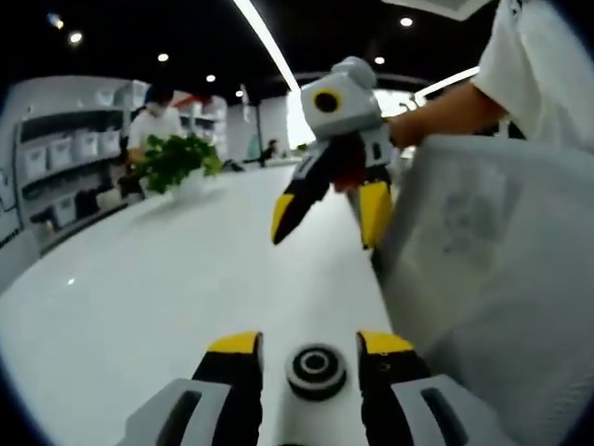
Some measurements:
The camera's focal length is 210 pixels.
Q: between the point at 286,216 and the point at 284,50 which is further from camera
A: point at 284,50
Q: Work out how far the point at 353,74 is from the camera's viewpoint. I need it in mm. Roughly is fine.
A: 170
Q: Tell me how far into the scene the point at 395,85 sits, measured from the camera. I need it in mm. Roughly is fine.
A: 4000
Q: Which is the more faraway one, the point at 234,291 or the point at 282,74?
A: point at 282,74
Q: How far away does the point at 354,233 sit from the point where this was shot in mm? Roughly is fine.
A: 375
